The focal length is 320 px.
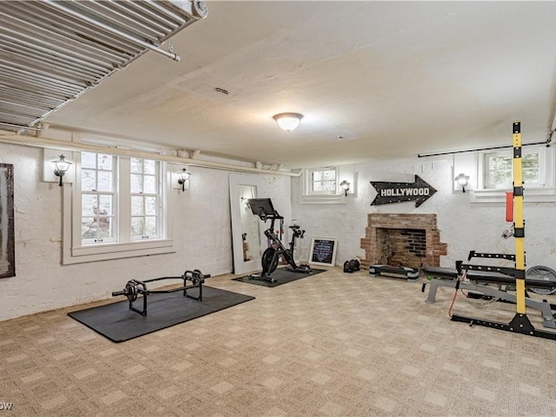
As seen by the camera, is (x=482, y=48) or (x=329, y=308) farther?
(x=329, y=308)

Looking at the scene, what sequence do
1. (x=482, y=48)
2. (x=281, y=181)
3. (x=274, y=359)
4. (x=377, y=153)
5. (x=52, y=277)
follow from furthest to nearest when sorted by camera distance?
(x=281, y=181)
(x=377, y=153)
(x=52, y=277)
(x=274, y=359)
(x=482, y=48)

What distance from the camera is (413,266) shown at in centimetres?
739

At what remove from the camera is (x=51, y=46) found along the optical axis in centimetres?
174

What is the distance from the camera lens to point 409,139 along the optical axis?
5.23 meters

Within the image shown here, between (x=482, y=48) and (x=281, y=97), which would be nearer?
(x=482, y=48)

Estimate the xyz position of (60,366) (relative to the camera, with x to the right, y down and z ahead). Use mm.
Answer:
(-1974, 1433, 2811)

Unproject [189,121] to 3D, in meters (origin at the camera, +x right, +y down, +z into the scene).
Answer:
(-1.18, -1.15, 4.14)

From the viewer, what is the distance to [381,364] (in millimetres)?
2881

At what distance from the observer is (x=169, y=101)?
3.36m

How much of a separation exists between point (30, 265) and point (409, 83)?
515cm

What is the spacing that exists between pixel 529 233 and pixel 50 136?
7.91 meters

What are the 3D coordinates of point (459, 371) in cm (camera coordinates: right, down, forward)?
(158, 142, 278)

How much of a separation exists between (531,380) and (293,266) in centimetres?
481

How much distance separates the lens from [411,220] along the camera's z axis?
22.9 ft

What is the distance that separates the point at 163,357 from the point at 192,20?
284 centimetres

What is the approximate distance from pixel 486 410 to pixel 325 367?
118 cm

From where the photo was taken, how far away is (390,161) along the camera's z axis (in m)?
7.31

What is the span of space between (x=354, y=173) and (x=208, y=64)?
583cm

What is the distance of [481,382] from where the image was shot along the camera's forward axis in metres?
2.62

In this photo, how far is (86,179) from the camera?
4.94 m

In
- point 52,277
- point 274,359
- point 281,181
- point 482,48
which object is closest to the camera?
point 482,48

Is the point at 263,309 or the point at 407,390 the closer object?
the point at 407,390
